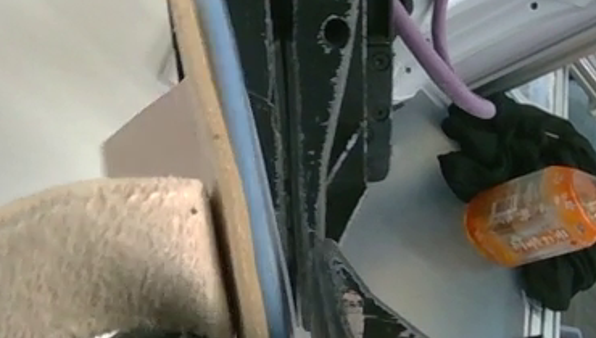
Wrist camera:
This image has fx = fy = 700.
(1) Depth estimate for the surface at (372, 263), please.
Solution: 755 millimeters
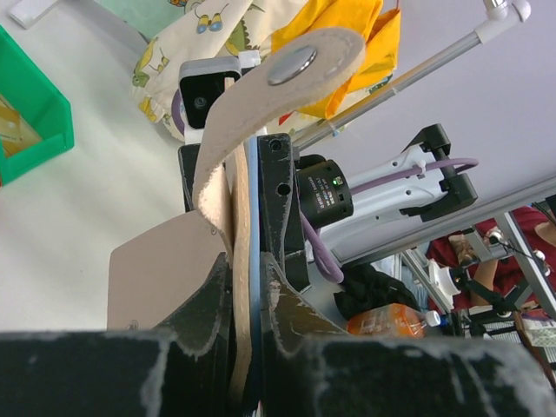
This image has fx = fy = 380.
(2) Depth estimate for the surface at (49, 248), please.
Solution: 447 millimeters
